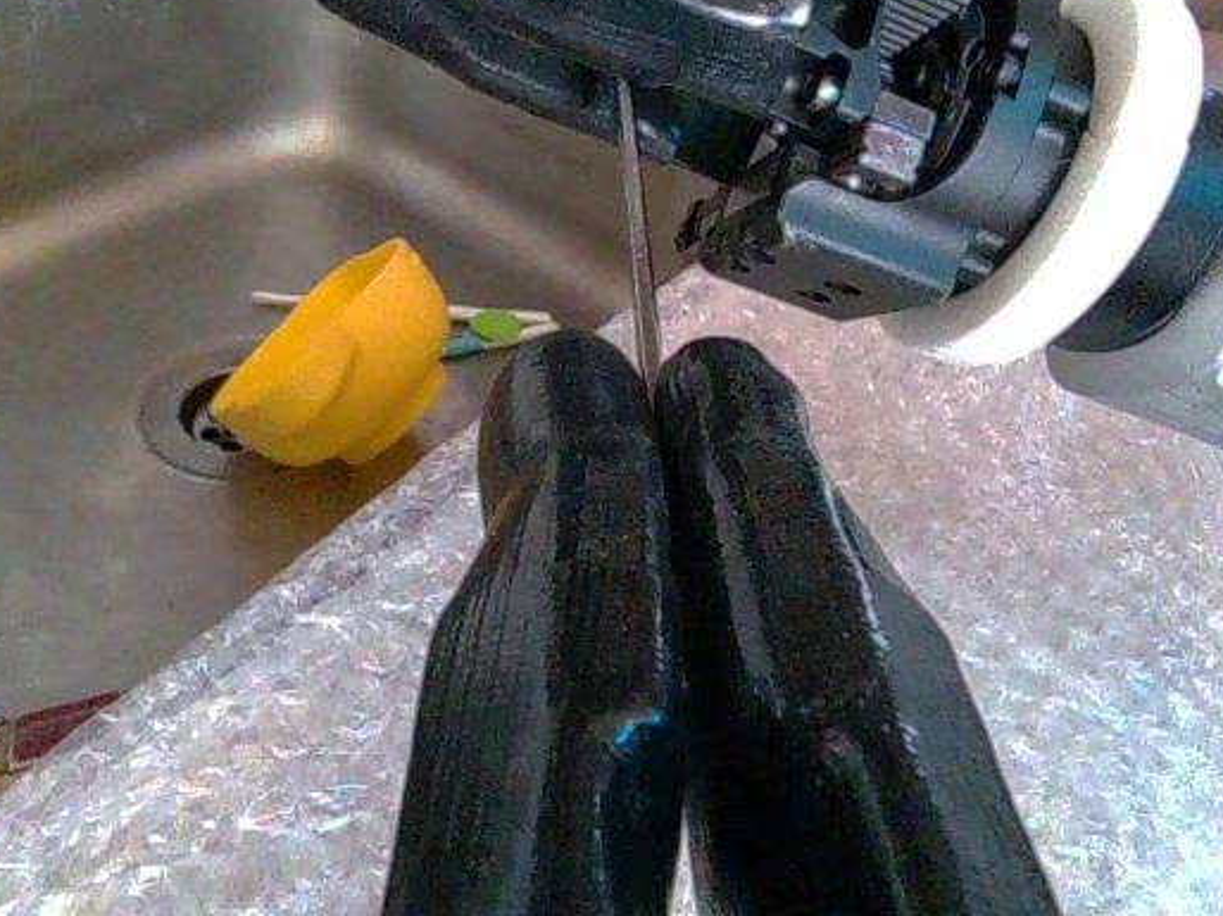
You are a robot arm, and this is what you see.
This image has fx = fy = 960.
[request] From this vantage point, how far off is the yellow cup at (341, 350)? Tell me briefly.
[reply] The yellow cup at (341, 350) appears at a camera distance of 37.6cm.
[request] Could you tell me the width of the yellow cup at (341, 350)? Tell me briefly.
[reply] The yellow cup at (341, 350) is approximately 10.1cm in width.
